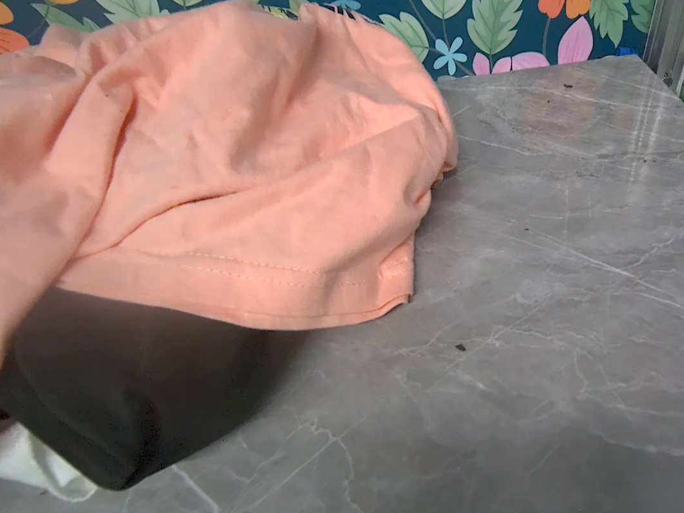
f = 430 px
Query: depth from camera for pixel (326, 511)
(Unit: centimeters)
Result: 17.2 cm
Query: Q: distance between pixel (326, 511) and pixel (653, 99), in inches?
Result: 14.3 in
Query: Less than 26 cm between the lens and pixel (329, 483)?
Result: Yes
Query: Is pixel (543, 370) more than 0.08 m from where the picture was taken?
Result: Yes
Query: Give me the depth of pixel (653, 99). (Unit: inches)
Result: 12.1 in
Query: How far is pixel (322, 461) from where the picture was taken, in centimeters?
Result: 18.7 cm
